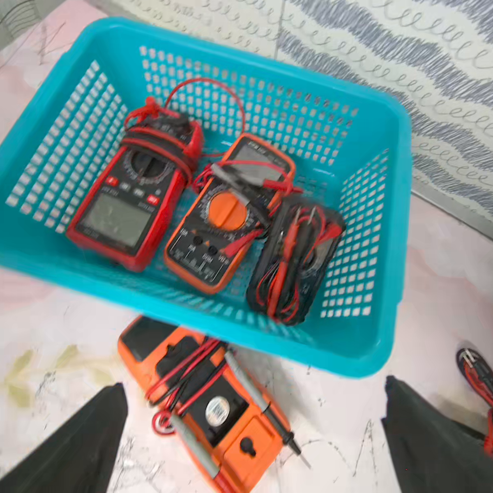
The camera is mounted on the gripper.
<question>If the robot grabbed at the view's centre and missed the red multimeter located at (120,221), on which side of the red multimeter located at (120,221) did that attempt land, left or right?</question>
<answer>Right</answer>
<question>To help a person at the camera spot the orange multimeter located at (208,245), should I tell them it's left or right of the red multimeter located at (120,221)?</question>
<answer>Right</answer>
